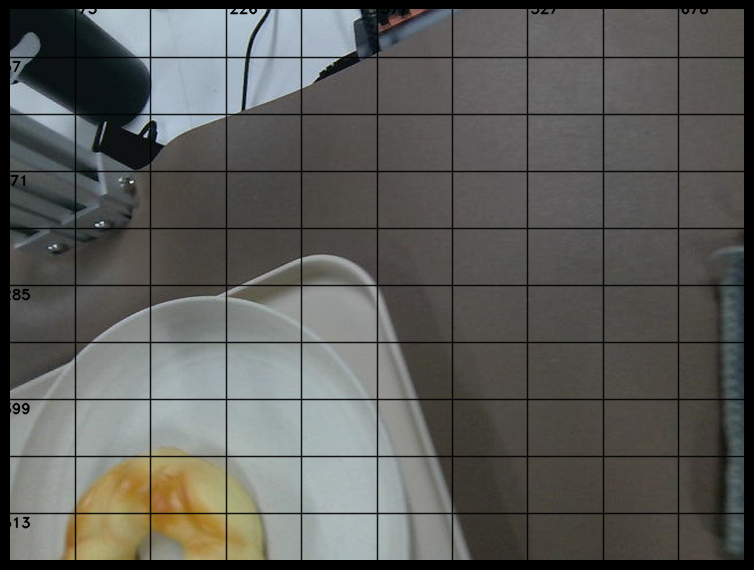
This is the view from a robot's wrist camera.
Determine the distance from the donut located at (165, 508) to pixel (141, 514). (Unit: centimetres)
1.5 centimeters

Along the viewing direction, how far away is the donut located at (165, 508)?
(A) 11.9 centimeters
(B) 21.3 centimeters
B

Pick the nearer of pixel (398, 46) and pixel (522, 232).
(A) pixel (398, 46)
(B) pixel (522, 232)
B

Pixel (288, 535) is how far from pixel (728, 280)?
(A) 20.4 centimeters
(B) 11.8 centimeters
A

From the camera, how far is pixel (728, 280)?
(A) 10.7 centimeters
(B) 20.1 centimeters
B

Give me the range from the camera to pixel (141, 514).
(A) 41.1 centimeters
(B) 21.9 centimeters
B

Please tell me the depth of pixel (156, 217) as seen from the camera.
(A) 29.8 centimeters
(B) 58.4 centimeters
A

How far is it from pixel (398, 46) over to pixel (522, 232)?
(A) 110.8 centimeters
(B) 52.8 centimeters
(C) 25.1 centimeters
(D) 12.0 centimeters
D

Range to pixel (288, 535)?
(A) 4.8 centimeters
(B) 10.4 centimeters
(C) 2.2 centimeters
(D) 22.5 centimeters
D

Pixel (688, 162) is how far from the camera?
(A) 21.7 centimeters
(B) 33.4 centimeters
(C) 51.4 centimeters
A

